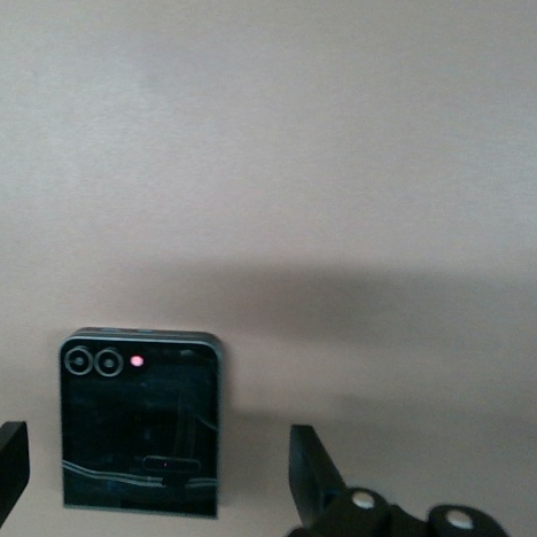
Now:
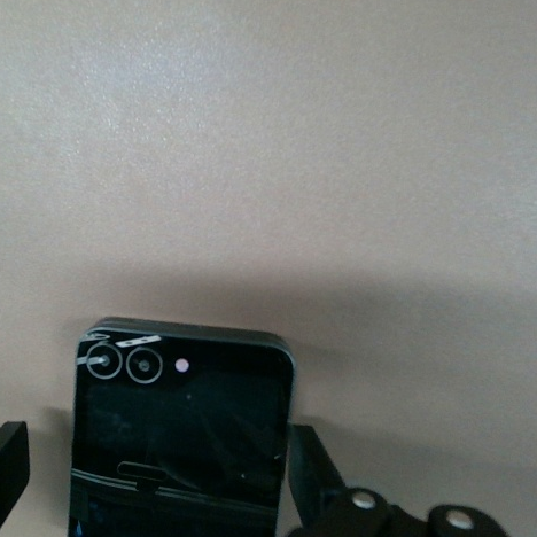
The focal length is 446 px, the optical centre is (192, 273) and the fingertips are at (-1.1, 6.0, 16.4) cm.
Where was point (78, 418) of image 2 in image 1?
[63, 404]
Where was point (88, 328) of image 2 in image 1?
[66, 336]
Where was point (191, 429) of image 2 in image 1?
[149, 409]
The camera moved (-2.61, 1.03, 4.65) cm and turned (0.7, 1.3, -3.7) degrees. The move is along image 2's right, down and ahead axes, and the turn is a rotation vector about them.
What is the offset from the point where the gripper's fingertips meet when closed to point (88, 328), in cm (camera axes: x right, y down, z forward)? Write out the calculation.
Match in image 1: (66, 336)
Lens distortion: small
Corrected for the turn = (66, 336) rotated by (-0.7, -1.3, 3.7) degrees = (51, 333)
Shift in x = 51 − 88 = -37 px
Pixels from centre = 51 − 192 = -141 px
Depth = (focal length × move right − pixels from centre × move ahead) / shift = (446 × (-2.61) − (-141) × 4.65) / (-37) = (-1164.06 − (-655.65)) / (-37) = -508.41 / (-37) = 13.7 cm
Right of the camera = (x − centre x) × depth / focal length = (88 − 192) × 13.7 / 446 = -3.2 cm
Down from the camera = (y − centre y) × depth / focal length = (328 − 273) × 13.7 / 446 = 1.7 cm
Offset = (right, down, depth) − fingertips = (-3.2, 1.7, 13.7) − (-1.1, 6.0, 16.4) = (-2.1, -4.3, -2.7) cm
Is that point where the fingertips would close? no
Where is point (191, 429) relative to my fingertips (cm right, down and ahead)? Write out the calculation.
Match in image 1: (149, 409)
Lens distortion: small
Corrected for the turn = (149, 409) rotated by (-0.7, -1.3, 3.7) degrees = (130, 412)
Shift in x = 130 − 191 = -61 px
Pixels from centre = 130 − 192 = -62 px
Depth = (focal length × move right − pixels from centre × move ahead) / shift = (446 × (-2.61) − (-62) × 4.65) / (-61) = (-1164.06 − (-288.3)) / (-61) = -875.76 / (-61) = 14.4 cm
Right of the camera = (x − centre x) × depth / focal length = (191 − 192) × 14.4 / 446 = 0.0 cm
Down from the camera = (y − centre y) × depth / focal length = (429 − 273) × 14.4 / 446 = 5.0 cm
Offset = (right, down, depth) − fingertips = (0.0, 5.0, 14.4) − (-1.1, 6.0, 16.4) = (1.1, -1.0, -2.0) cm
Is that point where the fingertips would close? maybe
